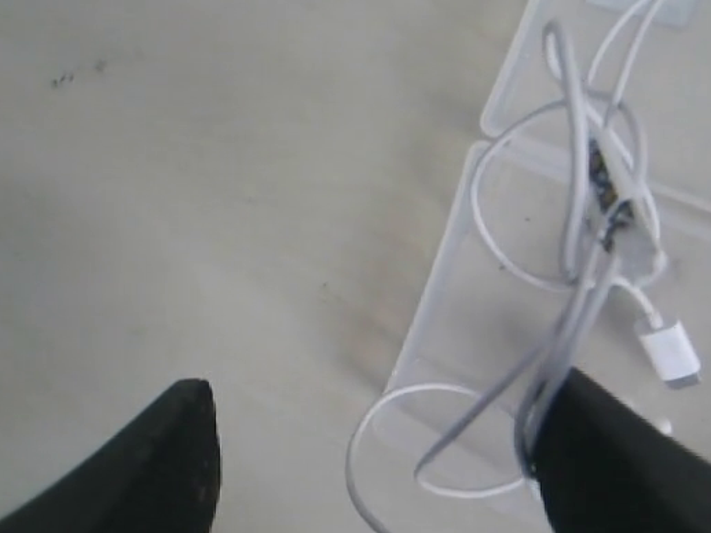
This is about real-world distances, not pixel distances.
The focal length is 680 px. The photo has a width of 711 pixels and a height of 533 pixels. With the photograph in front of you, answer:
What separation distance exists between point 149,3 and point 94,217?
3.60 inches

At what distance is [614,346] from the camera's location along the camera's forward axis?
0.182 meters

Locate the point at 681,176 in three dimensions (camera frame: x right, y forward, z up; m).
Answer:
(0.080, 0.166, 0.022)

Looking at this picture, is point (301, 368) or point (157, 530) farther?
point (301, 368)

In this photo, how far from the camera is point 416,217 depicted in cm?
20.7

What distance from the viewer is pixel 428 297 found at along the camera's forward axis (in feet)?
0.685

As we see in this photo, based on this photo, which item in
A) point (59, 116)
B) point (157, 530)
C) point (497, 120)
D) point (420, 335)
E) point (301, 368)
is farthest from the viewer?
point (59, 116)

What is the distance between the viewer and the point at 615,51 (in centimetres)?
16.9

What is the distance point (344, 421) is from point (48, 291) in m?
0.160

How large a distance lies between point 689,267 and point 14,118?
27.8 cm

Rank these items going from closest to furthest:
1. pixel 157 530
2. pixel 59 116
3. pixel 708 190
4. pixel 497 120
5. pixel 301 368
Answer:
pixel 157 530 → pixel 708 190 → pixel 497 120 → pixel 301 368 → pixel 59 116

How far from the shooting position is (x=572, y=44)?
0.570 ft

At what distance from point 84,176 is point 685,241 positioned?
9.02 inches

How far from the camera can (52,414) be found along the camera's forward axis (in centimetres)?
32.4

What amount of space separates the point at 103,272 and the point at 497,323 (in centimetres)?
17.3

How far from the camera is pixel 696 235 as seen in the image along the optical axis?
16.7cm

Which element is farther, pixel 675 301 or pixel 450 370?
pixel 450 370

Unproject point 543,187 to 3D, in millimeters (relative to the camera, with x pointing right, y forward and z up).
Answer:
(51, 184, 22)

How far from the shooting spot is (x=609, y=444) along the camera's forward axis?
0.090 metres

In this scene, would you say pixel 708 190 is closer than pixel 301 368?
Yes

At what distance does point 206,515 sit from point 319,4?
0.158 m

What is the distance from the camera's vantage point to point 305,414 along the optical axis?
243mm

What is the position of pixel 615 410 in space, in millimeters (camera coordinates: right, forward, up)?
(37, 99, -21)
